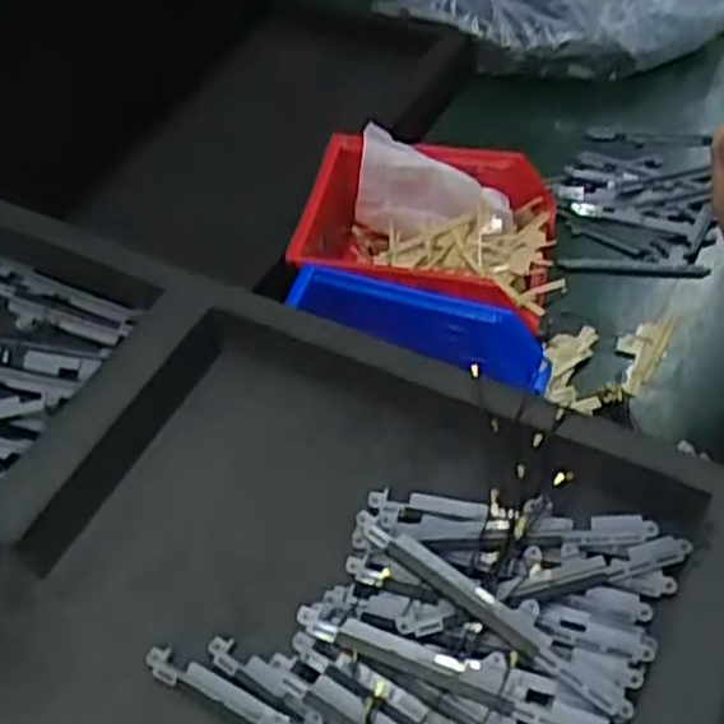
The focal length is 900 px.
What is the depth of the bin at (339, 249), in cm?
53.4
